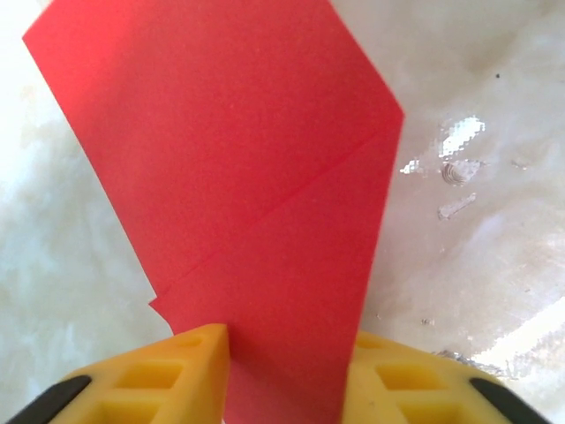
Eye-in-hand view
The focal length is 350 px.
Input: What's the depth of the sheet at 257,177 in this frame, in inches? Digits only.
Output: 4
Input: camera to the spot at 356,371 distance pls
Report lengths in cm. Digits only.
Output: 7
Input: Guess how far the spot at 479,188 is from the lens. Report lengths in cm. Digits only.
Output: 10
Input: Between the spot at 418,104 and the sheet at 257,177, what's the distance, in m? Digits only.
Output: 0.05
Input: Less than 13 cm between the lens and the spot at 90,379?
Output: yes
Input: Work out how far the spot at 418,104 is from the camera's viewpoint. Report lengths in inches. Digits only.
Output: 4
